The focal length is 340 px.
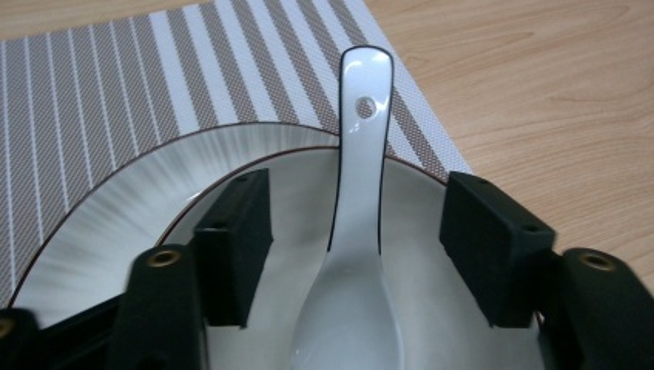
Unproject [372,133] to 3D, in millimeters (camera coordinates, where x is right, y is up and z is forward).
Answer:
(15, 17, 108)

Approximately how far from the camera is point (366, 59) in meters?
0.106

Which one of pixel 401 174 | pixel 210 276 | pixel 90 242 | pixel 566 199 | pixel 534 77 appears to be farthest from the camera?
pixel 534 77

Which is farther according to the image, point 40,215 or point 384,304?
point 40,215

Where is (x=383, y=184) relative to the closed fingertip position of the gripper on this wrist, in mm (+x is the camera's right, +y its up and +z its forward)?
(10, 8, 3)

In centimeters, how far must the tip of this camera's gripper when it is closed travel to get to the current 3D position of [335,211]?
0.7

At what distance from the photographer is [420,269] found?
12.5 centimetres

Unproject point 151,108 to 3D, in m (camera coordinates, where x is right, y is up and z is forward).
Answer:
(-0.105, 0.046, 0.201)

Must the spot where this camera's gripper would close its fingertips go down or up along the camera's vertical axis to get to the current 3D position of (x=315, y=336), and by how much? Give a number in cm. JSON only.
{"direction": "down", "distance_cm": 5.0}

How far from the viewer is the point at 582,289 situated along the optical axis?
5.9 cm

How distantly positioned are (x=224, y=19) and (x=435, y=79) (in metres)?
0.153

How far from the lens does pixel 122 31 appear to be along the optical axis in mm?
224

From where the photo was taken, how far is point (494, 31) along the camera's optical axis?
24.8cm

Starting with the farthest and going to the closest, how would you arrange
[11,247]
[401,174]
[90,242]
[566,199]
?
[566,199], [11,247], [90,242], [401,174]

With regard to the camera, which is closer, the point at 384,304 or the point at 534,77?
the point at 384,304

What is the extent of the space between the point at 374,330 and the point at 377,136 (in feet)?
0.237

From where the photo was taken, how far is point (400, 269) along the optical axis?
5.01 inches

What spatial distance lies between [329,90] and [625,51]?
0.744 ft

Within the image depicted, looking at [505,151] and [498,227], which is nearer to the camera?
[498,227]

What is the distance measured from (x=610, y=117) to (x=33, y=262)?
0.326m

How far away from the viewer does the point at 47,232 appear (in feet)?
0.547

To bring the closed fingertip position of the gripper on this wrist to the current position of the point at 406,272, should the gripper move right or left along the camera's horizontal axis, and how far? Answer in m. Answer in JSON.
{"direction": "right", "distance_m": 0.021}

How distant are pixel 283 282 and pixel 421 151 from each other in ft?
0.388

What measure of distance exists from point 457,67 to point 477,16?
5.8 cm

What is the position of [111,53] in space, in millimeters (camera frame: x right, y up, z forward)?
(-140, 86, 216)

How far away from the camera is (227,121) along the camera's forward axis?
200 mm

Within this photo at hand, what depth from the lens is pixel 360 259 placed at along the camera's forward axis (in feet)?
0.391
